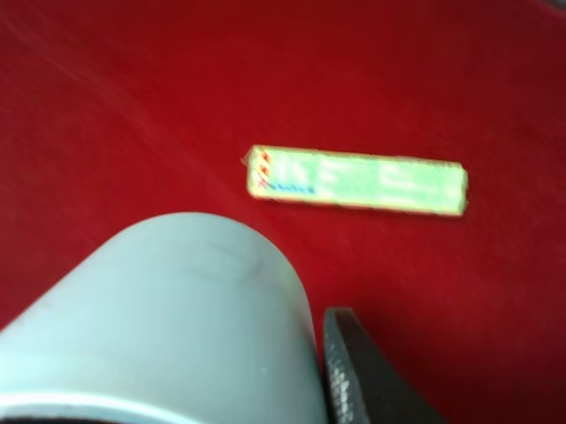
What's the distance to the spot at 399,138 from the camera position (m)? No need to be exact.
0.34
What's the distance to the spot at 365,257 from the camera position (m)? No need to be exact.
0.34
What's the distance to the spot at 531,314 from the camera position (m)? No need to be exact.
0.35
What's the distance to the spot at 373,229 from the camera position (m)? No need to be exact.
0.34
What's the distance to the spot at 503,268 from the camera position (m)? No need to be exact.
0.35
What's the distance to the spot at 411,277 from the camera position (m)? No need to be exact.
0.35
